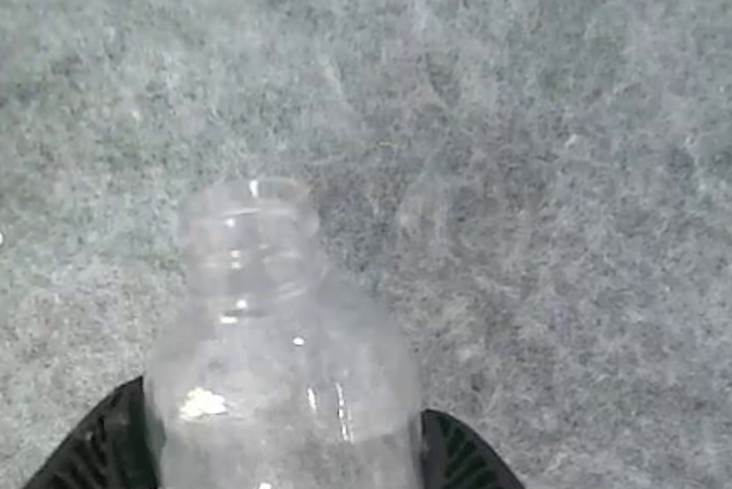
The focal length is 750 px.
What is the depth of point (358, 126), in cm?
17.3
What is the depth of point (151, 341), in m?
0.18
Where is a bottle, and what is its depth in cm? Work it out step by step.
Position in the image: (284, 392)
Opposite edges: (151, 447), (418, 436)
Apparent size = √((418 − 151)² + (447 − 436)²) = 267 px
Physical size ≈ 4.3 cm
Depth = focal length × physical size ÷ apparent size = 750 × 4.3 ÷ 267 = 12.1 cm
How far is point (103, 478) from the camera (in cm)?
10.8
